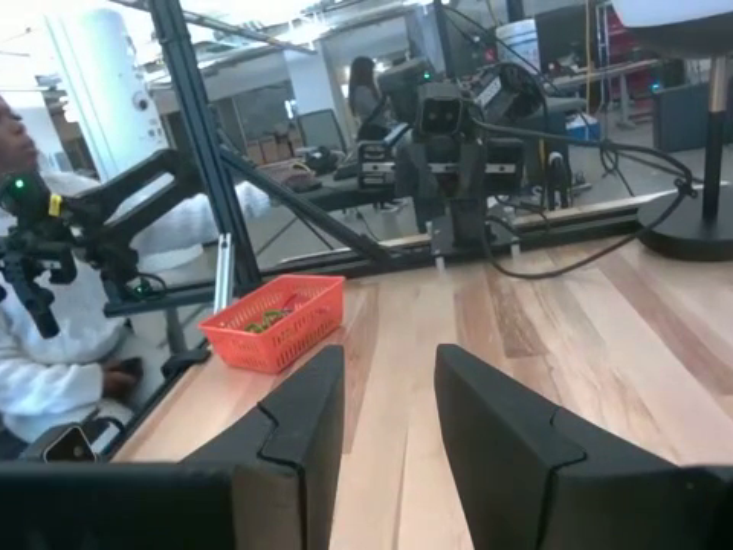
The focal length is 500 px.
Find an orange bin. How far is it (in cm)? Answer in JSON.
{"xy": [261, 352], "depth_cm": 51.8}
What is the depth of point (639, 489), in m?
0.044
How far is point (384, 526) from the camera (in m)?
0.312
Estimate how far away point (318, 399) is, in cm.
7.7
